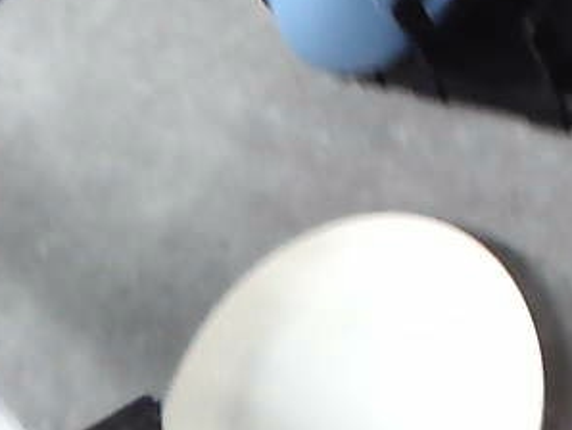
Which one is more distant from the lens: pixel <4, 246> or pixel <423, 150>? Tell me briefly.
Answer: That would be pixel <4, 246>.
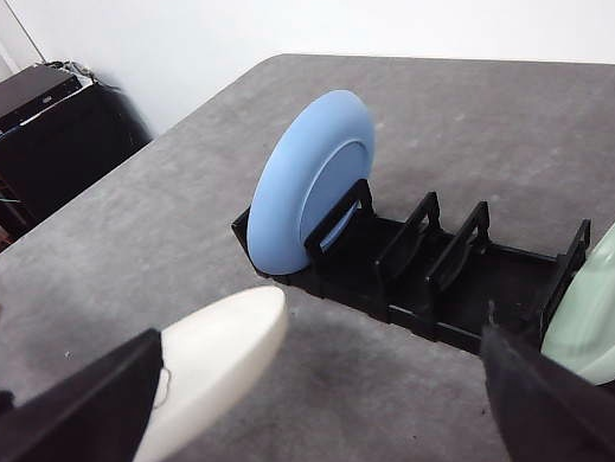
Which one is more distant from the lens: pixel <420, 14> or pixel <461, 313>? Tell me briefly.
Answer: That would be pixel <420, 14>.
